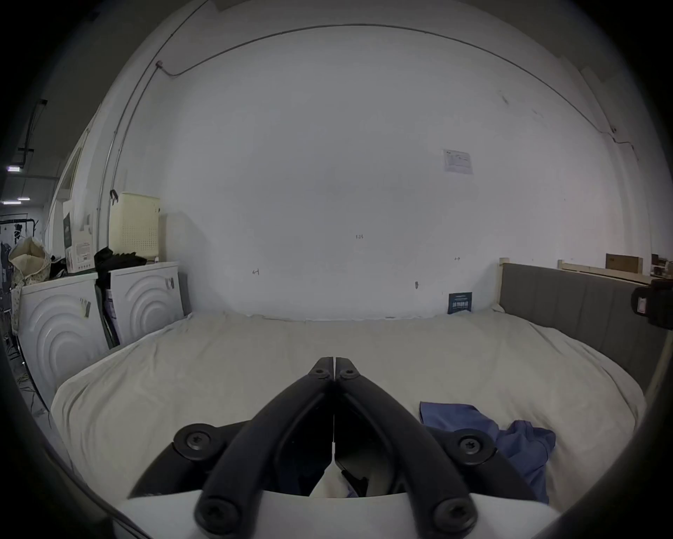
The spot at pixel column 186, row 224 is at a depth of 119.2 cm.
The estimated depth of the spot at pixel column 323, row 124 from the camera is 104.0 cm.
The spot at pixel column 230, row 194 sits 113.7 cm from the camera.
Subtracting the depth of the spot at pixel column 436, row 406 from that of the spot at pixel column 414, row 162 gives 66.8 cm.
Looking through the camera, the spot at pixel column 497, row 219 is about 102.5 cm away.
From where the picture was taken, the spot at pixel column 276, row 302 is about 118.1 cm away.
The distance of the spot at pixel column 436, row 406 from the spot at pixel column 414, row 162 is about 120.7 cm.
